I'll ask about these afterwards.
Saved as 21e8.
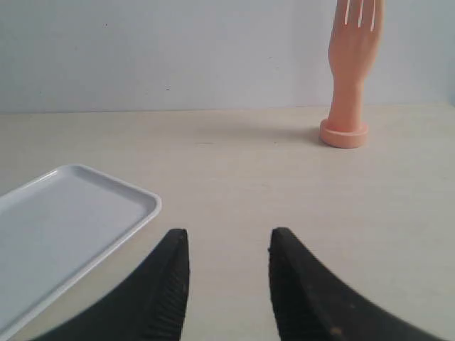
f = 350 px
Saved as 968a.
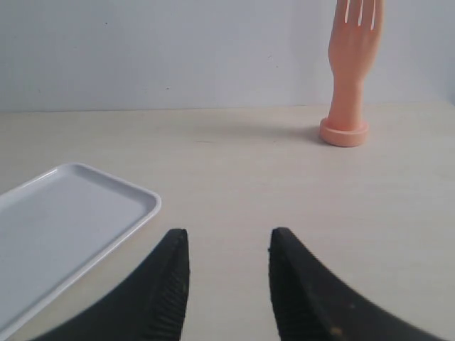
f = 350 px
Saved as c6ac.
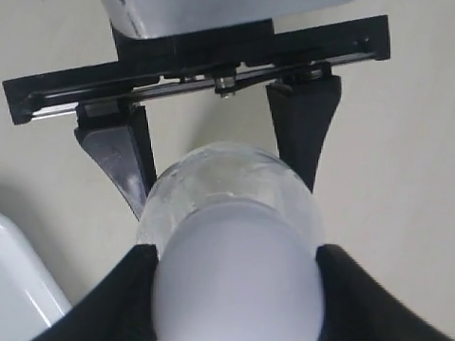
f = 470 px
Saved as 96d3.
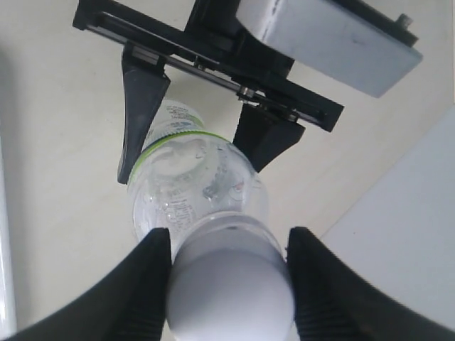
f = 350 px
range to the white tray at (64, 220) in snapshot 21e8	41.7 centimeters
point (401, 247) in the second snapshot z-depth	36.5 centimeters
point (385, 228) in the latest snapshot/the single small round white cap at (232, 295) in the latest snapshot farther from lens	point (385, 228) in the latest snapshot
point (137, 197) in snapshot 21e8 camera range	45.0 centimeters
